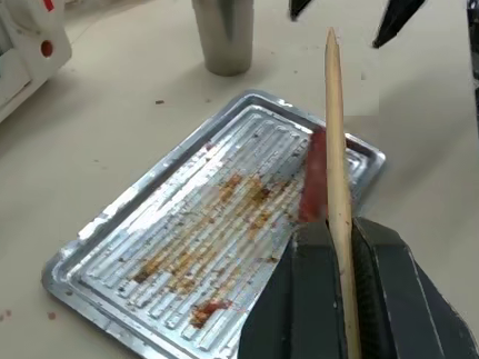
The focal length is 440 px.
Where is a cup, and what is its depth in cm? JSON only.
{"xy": [223, 17], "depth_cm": 36.5}
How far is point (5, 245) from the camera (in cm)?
27.8
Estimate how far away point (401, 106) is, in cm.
37.8
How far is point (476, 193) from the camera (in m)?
0.312
